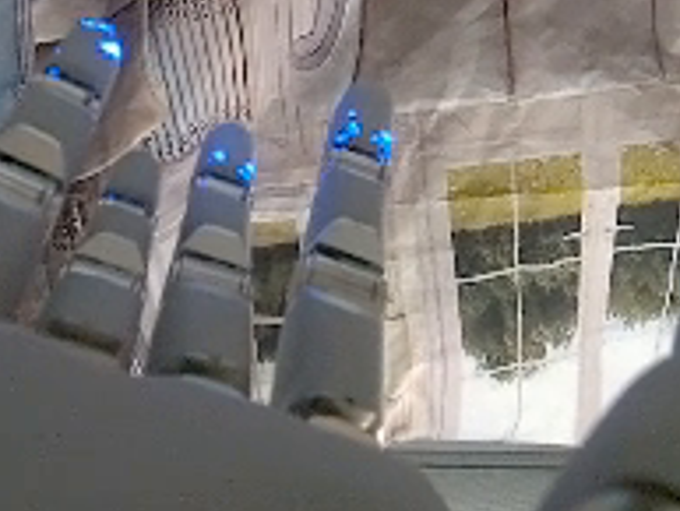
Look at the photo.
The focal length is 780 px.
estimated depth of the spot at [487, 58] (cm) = 88.4
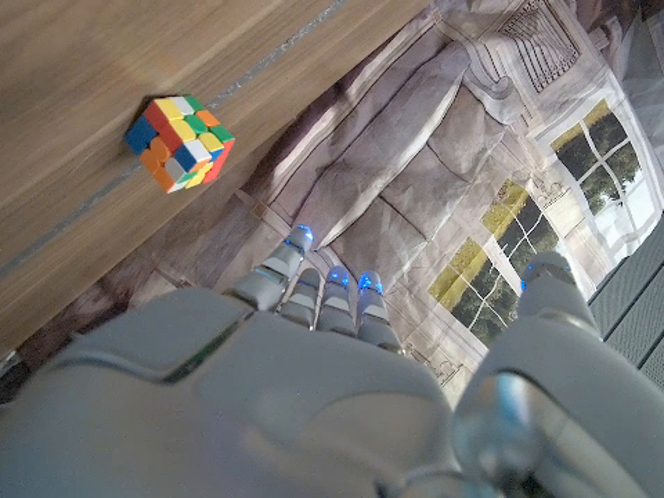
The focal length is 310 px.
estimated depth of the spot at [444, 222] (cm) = 66.4
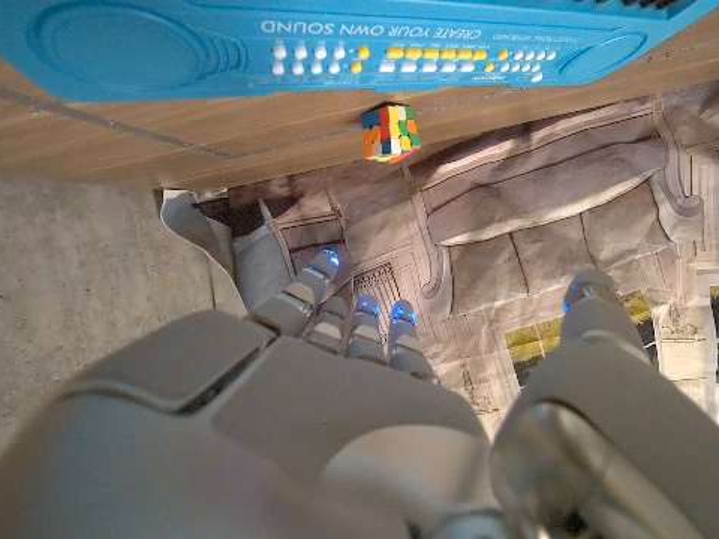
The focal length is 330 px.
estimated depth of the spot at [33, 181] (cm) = 53.9
